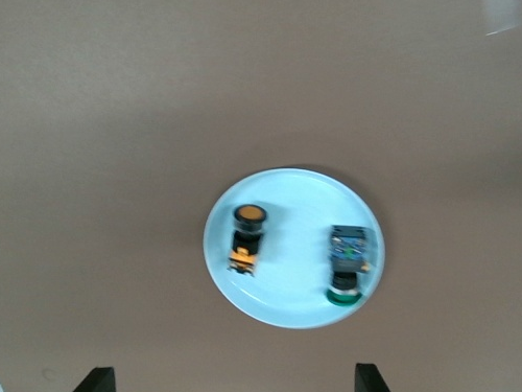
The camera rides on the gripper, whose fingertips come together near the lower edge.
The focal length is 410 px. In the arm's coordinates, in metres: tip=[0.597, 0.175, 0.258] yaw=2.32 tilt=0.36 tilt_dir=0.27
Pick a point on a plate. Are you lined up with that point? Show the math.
Plate: pixel (290, 305)
Going straight down, the gripper lands at: (297, 177)
Gap right in the picture ≈ -0.006 m
Gap up in the picture ≈ -0.154 m
Picture right, in the arm's axes = (cos(yaw), sin(yaw)) = (cos(2.32), sin(2.32)) = (-0.681, 0.732)
Picture up, in the arm's axes = (-sin(yaw), cos(yaw)) = (-0.732, -0.681)
Move = gap right × picture right + gap up × picture up = -0.006 × (-0.681, 0.732) + (-0.154) × (-0.732, -0.681) = (0.117, 0.100) m
Target = tip + move = (0.597, 0.175) + (0.117, 0.100) = (0.714, 0.275) m
Length of the move = √(0.117² + 0.100²) = 0.154 m
Lined up (within 0.02 m)? 0.154 ≥ 0.02, so no
